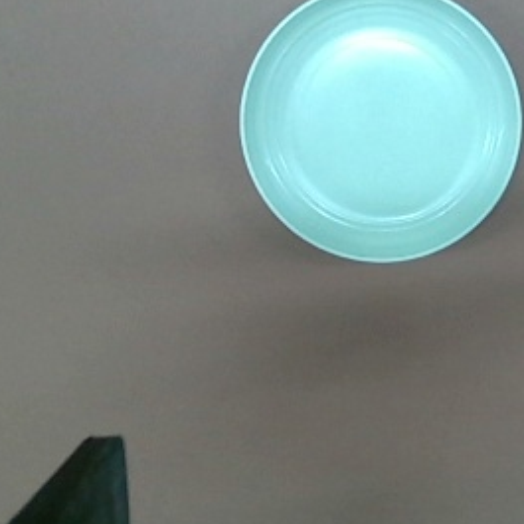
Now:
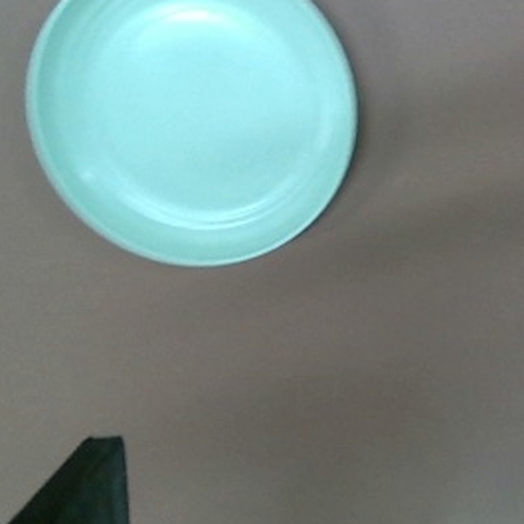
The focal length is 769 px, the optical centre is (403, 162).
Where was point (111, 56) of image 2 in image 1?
[314, 66]
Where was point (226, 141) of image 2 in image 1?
[396, 155]
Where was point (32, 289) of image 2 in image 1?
[192, 261]
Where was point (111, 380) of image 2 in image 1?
[242, 357]
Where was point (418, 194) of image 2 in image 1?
out of view
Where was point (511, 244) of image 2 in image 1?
out of view
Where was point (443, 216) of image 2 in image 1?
out of view
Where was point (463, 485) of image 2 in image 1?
out of view
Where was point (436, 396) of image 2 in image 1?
out of view
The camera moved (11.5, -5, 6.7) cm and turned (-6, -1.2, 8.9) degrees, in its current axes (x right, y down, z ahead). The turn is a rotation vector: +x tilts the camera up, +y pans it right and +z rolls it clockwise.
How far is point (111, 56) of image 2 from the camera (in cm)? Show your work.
In image 1: (314, 66)
Lens distortion: small
Corrected for the turn = (314, 66) rotated by (6, 1.2, -8.9) degrees = (309, -2)
Parallax in x = 309 - 111 = 198 px
Pixels from centre = 309 - 403 = -94 px
Depth = (focal length · move right - pixels from centre · move ahead) / parallax = (769 · 11.5 - (-94) · 6.7) / 198 = (8843.5 - (-629.8)) / 198 = 9473.3 / 198 = 47.8 cm
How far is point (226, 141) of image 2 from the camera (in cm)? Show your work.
In image 1: (396, 155)
Lens distortion: small
Corrected for the turn = (396, 155) rotated by (6, 1.2, -8.9) degrees = (405, 74)
Parallax in x = 405 - 226 = 179 px
Pixels from centre = 405 - 403 = 2 px
Depth = (focal length · move right - pixels from centre · move ahead) / parallax = (769 · 11.5 - 2 · 6.7) / 179 = (8843.5 - 13.4) / 179 = 8830.1 / 179 = 49.3 cm
